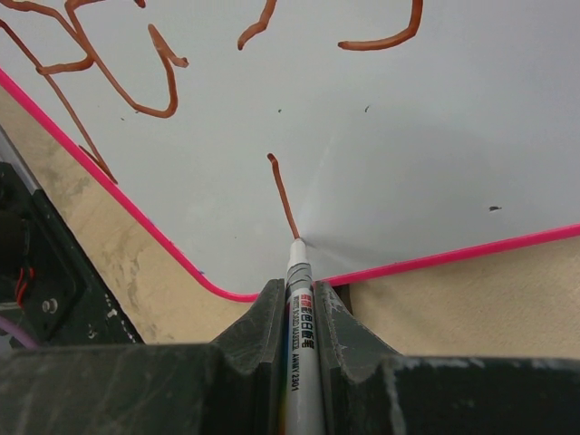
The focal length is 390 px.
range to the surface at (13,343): 0.389 m
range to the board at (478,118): 0.132 m
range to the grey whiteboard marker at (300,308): 0.112 m
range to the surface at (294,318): 0.108 m
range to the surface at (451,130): 0.136 m
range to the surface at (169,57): 0.137 m
